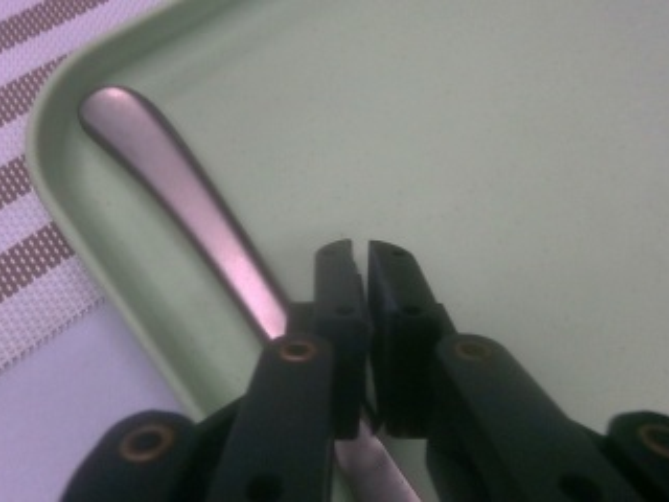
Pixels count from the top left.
How far does the metal utensil handle at (187,206) lie from the point of view of this shot?
approximately 11.8 cm
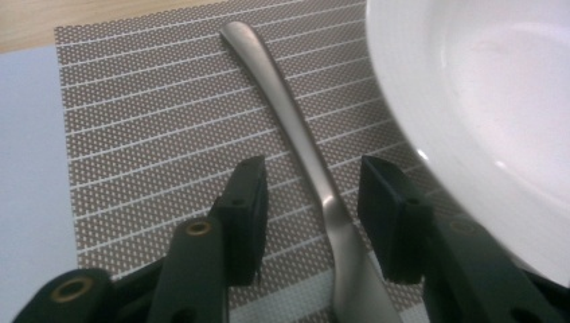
How far does the utensil handle at (296,135) lie from the point of view of this shot?
approximately 12.9 cm
